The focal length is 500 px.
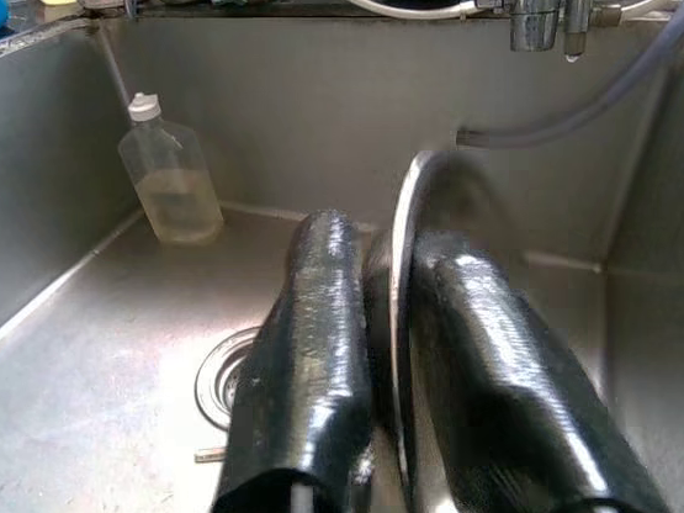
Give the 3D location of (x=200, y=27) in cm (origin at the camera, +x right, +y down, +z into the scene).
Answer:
(-13.7, -22.1, 46.4)

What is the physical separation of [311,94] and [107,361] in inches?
12.26

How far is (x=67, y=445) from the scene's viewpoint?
38.7 cm

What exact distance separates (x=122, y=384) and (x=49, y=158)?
0.779 ft

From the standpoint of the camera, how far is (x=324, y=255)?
7.5cm

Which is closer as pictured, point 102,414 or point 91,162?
point 102,414

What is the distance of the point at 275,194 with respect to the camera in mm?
566

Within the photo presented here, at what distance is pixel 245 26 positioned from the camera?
1.461ft

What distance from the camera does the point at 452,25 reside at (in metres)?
0.380

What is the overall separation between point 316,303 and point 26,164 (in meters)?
0.502

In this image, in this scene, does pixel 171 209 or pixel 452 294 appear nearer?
pixel 452 294

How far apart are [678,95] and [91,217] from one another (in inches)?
21.34

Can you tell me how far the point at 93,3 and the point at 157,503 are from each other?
0.469m

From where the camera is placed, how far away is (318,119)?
480 mm

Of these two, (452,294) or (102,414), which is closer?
(452,294)

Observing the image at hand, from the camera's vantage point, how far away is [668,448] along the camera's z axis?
221 mm

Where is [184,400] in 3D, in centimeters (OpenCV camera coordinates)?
(-13.2, 11.9, 41.0)

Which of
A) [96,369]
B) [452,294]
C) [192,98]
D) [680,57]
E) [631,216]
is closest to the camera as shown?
[452,294]

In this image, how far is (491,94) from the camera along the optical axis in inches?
15.78

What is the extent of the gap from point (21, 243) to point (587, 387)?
0.532 m

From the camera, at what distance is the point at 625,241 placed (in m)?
0.367

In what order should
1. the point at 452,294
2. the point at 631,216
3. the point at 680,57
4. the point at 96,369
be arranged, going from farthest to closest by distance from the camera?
the point at 96,369
the point at 631,216
the point at 680,57
the point at 452,294

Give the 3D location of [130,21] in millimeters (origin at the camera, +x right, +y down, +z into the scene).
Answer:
(-217, -240, 488)
